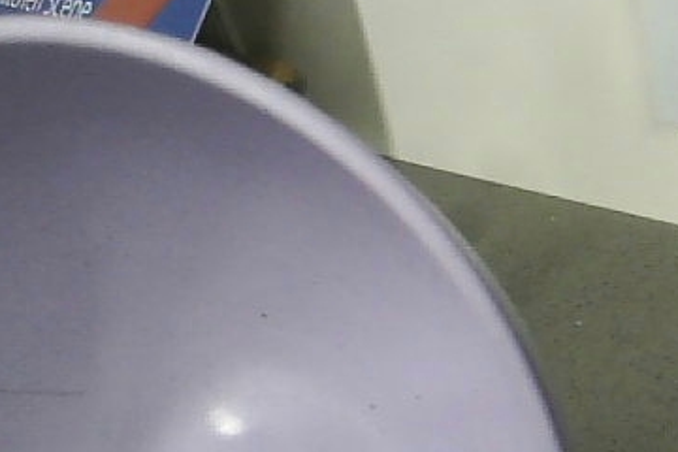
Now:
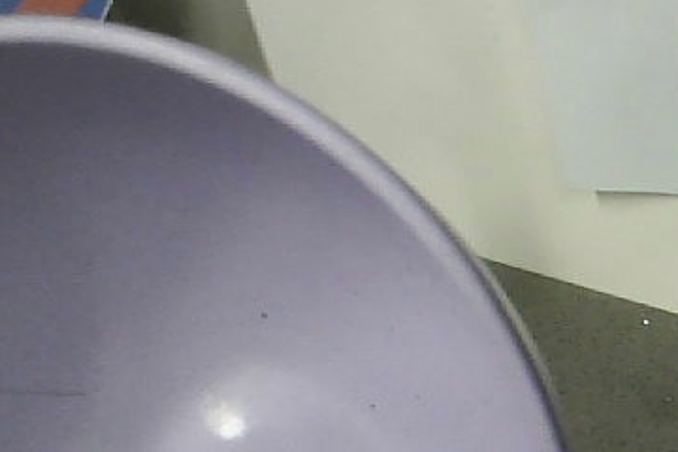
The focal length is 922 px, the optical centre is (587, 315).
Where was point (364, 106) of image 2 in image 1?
[455, 55]
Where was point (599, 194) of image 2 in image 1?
out of view
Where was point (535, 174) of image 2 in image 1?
[623, 113]
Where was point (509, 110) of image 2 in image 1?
[601, 52]
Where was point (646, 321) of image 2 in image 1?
out of view
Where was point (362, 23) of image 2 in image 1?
out of view
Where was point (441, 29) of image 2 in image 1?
out of view
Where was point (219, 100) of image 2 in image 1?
on the gripper
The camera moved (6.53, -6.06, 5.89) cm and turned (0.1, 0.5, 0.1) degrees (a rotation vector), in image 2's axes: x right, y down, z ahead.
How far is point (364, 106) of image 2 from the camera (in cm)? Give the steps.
Match in image 1: (455, 55)
Lens distortion: small
With the camera's turn undone = (455, 55) rotated by (-0.1, -0.5, -0.1) degrees = (446, 57)
Parallax in x = 446 − 364 = 82 px
Pixels from centre = 446 − 587 = -141 px
Depth = (focal length × move right − pixels from centre × move ahead) ÷ parallax = (922 × 6.53 − (-141) × 5.89) ÷ 82 = (6020.66 − (-830.49)) ÷ 82 = 6851.15 ÷ 82 = 83.6 cm
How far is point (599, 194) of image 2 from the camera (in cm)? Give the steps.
Match in image 1: out of view, so can't triangulate
Estimated depth ≈ 71.0 cm
